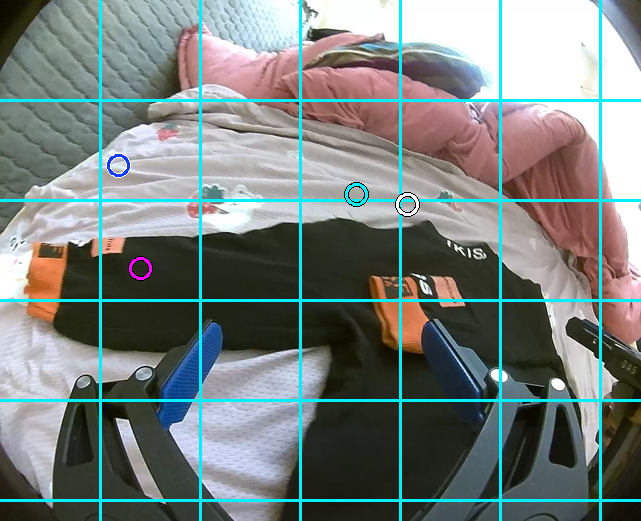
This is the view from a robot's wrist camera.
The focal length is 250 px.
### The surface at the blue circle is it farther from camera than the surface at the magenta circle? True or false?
true

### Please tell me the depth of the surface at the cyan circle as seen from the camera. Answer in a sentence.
It's 36.6 cm away.

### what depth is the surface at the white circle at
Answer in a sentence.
I'd say 39.2 cm.

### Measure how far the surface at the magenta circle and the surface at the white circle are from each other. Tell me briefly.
About 39.0 cm apart.

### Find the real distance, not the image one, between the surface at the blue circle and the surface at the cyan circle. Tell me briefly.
About 38.1 cm.

